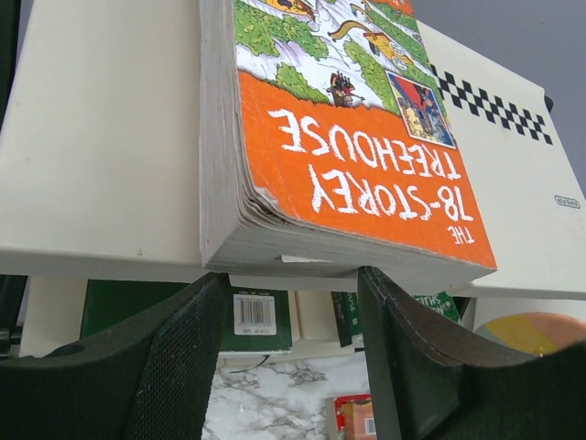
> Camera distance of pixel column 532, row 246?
29.8 centimetres
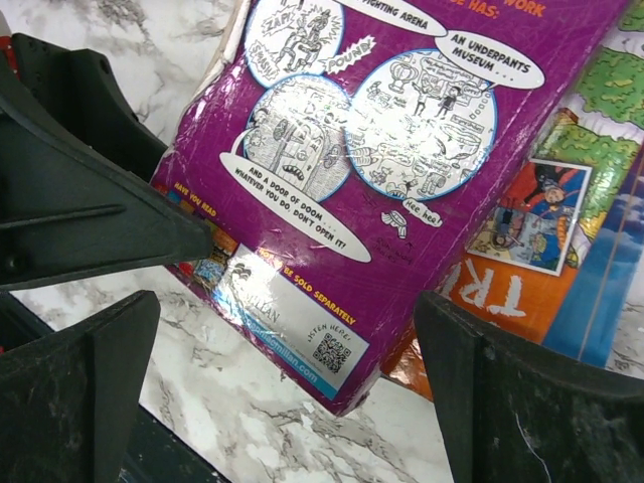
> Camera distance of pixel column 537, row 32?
13.5 centimetres
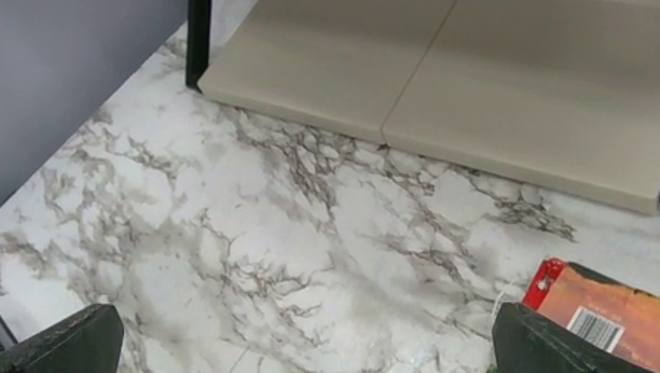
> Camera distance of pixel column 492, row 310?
47.1 centimetres
